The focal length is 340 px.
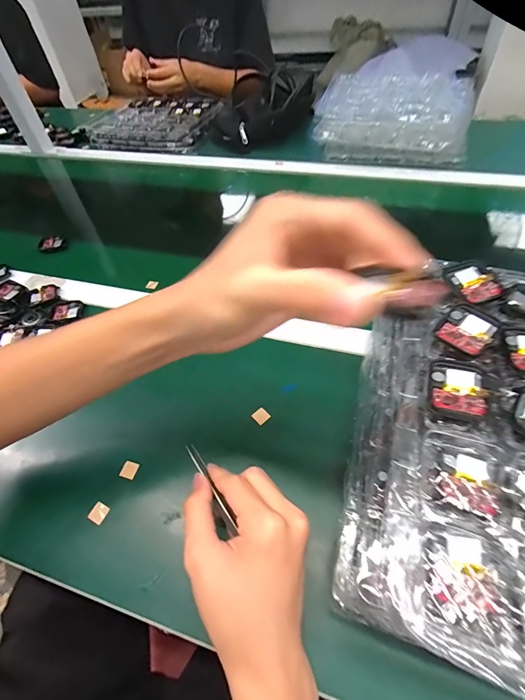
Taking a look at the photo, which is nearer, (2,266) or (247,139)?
(2,266)

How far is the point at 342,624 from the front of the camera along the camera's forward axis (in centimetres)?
26.5

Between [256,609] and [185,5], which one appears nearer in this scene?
[256,609]

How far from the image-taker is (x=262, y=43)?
101.3 centimetres

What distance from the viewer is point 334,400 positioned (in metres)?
0.393

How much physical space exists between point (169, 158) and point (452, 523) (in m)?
0.891

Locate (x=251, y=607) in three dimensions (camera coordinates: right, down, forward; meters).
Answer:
(-0.007, 0.163, 0.218)

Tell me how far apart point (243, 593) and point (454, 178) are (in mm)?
800

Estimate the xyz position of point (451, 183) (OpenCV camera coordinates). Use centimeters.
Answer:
(38.8, -34.2, 70.8)

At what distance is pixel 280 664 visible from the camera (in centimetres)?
21.6

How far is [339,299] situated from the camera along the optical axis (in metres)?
0.141

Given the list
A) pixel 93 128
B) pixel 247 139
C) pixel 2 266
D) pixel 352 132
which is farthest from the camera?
pixel 93 128

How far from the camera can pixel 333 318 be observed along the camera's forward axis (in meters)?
0.145

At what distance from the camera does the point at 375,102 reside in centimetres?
66.9

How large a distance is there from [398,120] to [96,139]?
2.296ft

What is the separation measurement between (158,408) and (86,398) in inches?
5.23

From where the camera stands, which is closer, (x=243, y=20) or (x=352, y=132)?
(x=352, y=132)

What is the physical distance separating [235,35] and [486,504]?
50.42 inches

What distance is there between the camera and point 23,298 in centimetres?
50.3

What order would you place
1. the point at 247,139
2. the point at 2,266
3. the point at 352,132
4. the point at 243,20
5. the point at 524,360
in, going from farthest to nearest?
the point at 243,20 → the point at 247,139 → the point at 352,132 → the point at 2,266 → the point at 524,360

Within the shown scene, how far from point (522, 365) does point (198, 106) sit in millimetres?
941

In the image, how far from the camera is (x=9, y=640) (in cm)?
39.5

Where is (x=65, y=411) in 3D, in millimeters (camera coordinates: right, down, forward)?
(-155, 49, 270)
